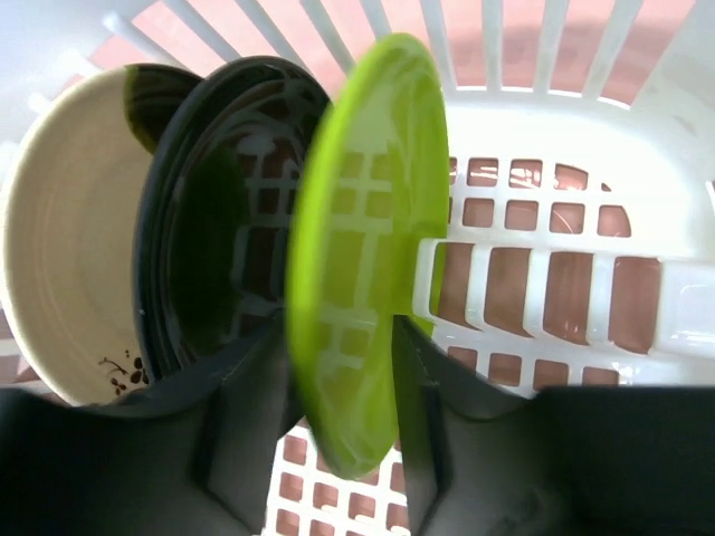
distance, fingertips to the black plate at pixel (229, 156) - 0.07 m.
